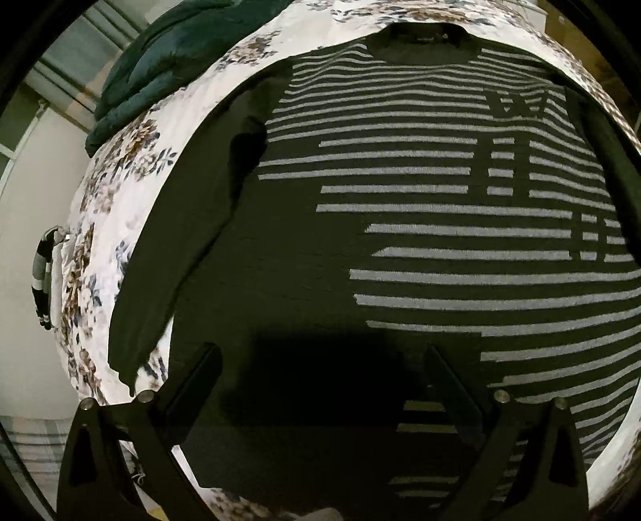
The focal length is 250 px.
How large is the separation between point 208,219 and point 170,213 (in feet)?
0.271

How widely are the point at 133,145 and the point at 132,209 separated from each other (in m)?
0.279

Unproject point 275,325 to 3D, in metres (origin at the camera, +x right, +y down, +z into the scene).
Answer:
(-0.039, 0.044, 0.197)

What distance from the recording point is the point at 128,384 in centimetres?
26.0

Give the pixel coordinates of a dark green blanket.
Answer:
(175, 53)

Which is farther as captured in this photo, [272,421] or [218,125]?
[218,125]

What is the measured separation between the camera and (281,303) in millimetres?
199

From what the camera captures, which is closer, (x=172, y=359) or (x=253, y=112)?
(x=172, y=359)

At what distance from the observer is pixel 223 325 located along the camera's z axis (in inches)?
8.36

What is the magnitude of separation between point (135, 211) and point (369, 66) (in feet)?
1.445

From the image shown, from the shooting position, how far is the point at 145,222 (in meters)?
0.302

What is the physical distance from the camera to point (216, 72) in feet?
1.349

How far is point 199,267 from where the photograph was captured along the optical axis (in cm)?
24.1

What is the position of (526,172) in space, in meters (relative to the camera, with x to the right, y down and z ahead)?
(0.182, -0.088, 0.154)

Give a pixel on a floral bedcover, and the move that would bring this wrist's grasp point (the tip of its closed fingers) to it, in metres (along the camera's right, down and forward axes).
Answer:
(120,193), offset (-0.446, -0.205, 0.259)

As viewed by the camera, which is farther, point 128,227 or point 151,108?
point 151,108

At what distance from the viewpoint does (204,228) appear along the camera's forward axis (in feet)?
0.817

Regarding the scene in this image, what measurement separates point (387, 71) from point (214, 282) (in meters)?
0.323

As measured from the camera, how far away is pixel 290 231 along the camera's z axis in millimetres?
213
